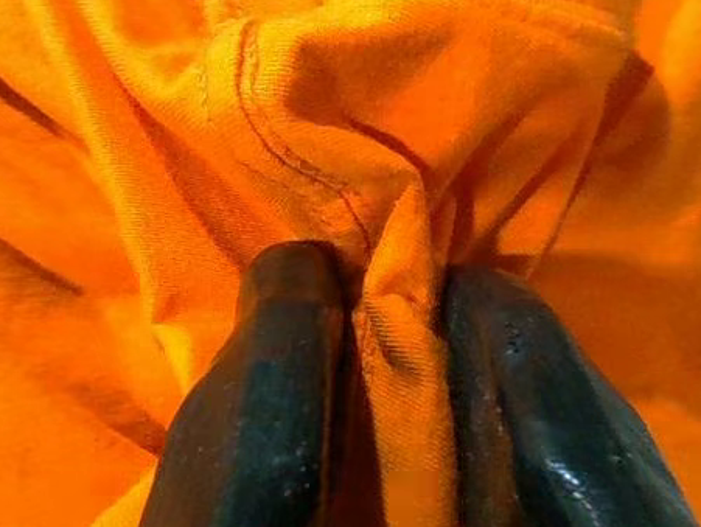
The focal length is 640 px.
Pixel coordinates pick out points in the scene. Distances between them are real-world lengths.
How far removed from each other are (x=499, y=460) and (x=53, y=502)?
0.071 meters

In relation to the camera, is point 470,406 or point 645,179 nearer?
point 470,406

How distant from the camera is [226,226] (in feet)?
0.320

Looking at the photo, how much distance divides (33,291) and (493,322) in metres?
0.076

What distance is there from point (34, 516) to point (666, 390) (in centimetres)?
10.8

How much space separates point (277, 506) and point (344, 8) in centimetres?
5.4

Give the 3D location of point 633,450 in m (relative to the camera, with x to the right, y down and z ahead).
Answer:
(0.027, 0.018, 0.061)

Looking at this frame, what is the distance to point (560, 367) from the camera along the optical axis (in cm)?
6.5

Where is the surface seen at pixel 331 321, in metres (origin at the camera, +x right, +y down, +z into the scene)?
(-0.002, 0.007, 0.074)

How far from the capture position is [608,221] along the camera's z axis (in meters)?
0.107

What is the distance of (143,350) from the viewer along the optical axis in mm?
105

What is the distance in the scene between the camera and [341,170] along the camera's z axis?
79mm

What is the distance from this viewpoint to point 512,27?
0.074 meters

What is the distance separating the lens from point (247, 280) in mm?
81

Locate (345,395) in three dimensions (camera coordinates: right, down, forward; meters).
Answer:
(0.000, 0.016, 0.075)

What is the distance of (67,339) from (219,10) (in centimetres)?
5.9

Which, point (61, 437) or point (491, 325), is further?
point (61, 437)

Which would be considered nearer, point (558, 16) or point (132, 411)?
point (558, 16)

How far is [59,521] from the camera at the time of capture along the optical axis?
96 mm

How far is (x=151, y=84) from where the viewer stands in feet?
0.288
